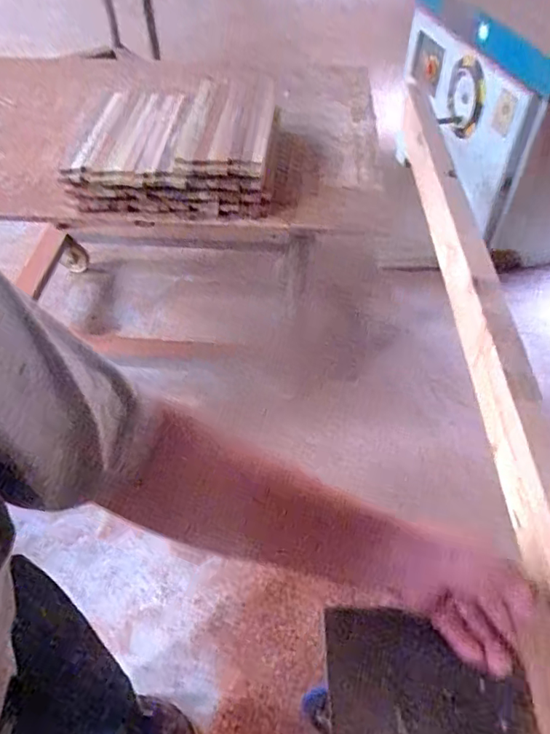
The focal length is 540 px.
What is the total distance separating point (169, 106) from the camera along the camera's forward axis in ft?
3.556

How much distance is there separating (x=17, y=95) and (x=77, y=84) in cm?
14.8

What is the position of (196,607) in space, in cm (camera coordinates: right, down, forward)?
(-18.6, 56.6, 126.4)

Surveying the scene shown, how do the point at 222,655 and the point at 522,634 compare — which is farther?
the point at 222,655

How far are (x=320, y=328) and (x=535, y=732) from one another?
1.367m

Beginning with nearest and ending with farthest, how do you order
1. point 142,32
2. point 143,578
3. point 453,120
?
point 143,578 < point 453,120 < point 142,32

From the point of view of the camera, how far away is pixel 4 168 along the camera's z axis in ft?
3.669

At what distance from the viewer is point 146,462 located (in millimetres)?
370

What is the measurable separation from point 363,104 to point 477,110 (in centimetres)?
69.1

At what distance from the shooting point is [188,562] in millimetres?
1313

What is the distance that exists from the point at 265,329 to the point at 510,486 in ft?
4.349

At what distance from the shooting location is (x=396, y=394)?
1723mm

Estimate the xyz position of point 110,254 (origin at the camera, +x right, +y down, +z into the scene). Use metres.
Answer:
(-0.545, -0.372, 1.776)

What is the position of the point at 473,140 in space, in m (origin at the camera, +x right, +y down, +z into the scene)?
(0.692, -0.785, 1.865)

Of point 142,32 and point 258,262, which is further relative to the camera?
point 142,32

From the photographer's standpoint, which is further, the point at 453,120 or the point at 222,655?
the point at 453,120

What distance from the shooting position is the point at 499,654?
0.417m

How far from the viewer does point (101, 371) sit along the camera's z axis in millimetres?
354

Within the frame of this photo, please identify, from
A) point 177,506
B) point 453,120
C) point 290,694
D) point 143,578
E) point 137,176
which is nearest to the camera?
point 177,506

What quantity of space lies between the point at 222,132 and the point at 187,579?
1.079 metres

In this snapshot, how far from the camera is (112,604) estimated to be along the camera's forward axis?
126.1cm

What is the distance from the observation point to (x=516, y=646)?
0.417m

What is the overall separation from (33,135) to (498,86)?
1.177 m
